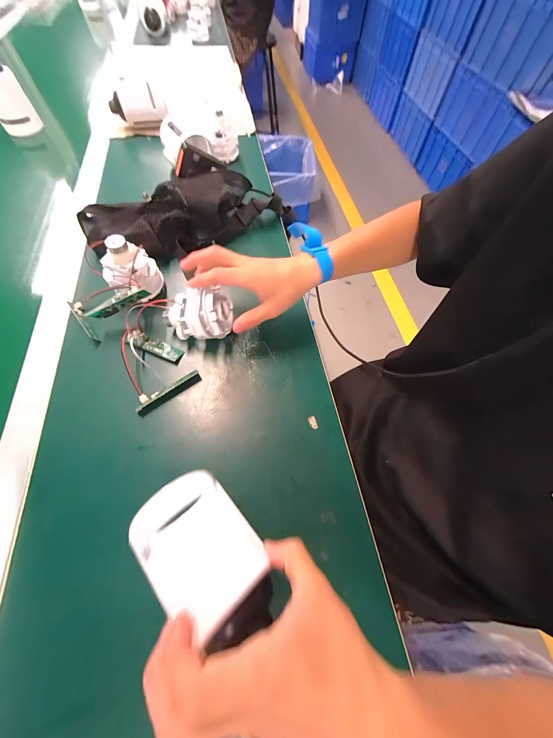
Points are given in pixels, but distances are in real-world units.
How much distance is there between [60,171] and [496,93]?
2.01 metres

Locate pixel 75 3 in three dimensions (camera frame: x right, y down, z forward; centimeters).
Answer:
(-91.6, -166.7, 118.5)

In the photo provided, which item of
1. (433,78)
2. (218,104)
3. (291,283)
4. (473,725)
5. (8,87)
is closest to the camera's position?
(473,725)

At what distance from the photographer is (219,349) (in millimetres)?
372

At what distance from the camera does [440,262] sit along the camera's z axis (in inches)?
11.20

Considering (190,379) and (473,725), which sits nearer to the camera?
(473,725)

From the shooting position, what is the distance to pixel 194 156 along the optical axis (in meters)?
0.44

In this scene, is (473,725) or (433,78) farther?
(433,78)

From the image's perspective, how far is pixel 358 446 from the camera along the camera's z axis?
1.141 ft

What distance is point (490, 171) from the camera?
251 mm

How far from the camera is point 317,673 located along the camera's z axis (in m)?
0.15

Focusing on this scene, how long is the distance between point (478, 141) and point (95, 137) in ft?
6.73

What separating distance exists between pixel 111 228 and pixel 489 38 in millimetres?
2121

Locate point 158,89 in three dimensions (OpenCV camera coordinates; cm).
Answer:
(-46.6, -110.3, 103.0)

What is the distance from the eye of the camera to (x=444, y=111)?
1.75 metres

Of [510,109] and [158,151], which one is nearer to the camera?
[158,151]

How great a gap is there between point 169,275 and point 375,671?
48.6cm

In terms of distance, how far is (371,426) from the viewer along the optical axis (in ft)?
1.16

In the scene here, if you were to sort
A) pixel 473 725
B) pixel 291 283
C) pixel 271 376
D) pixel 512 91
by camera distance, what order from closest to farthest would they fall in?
1. pixel 473 725
2. pixel 291 283
3. pixel 271 376
4. pixel 512 91

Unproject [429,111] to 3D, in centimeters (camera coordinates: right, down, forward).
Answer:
(110.5, -186.1, 187.8)

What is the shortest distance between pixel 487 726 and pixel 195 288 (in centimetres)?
41.7

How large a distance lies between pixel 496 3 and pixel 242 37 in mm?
1443

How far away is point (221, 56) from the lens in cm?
100.6
